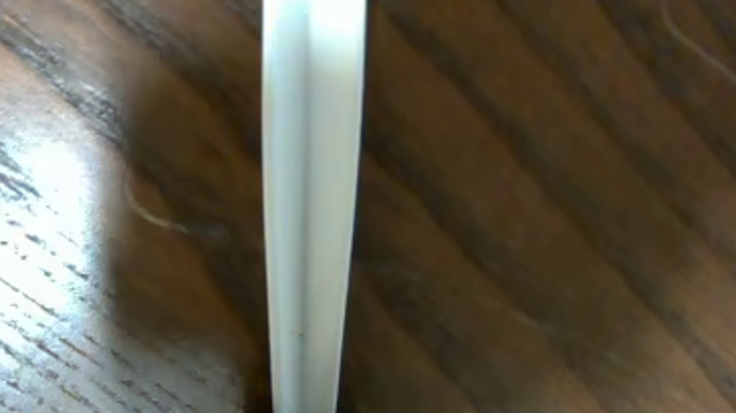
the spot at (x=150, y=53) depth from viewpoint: 7.6 cm
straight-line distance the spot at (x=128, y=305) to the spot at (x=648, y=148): 7.3 cm
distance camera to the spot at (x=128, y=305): 8.5 cm
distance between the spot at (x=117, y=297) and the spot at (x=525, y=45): 6.2 cm
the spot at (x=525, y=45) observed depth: 8.4 cm
